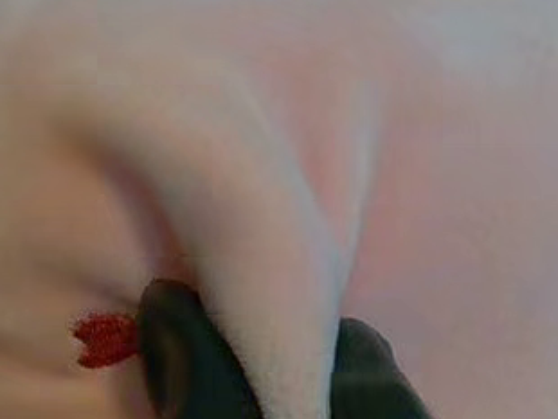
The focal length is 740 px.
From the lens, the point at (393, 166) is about 12cm away.
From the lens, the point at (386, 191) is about 11cm away.
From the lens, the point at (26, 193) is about 11cm away.
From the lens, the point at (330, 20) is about 13cm away.
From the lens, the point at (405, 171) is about 12cm away.
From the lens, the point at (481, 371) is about 11cm away.
